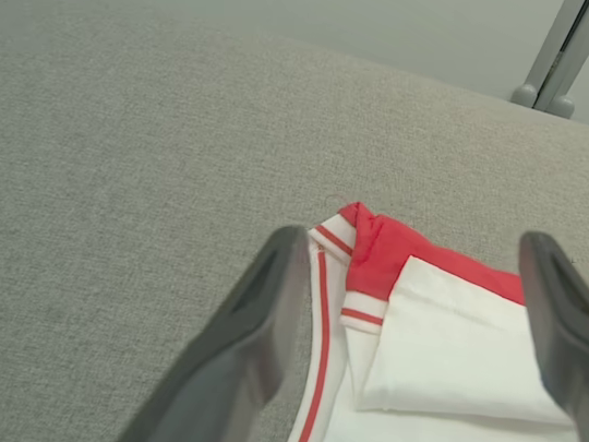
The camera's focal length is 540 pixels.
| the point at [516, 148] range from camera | 0.41 m. |
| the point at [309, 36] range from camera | 0.87 m. |
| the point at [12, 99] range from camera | 0.36 m. |
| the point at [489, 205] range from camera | 0.35 m. |
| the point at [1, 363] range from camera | 0.24 m. |
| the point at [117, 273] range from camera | 0.27 m. |
